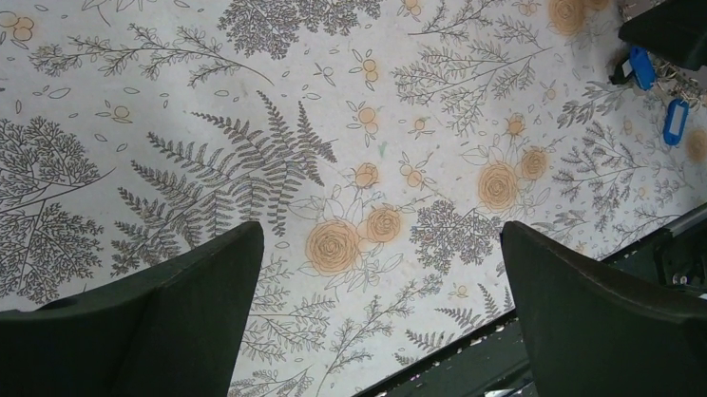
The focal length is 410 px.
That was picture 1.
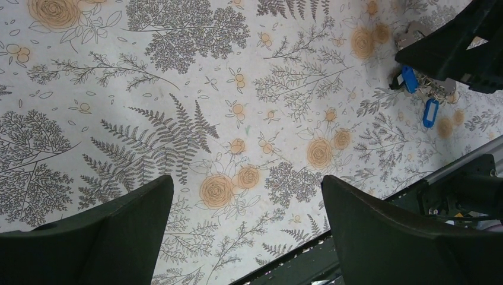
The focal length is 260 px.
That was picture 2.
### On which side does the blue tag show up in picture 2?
right

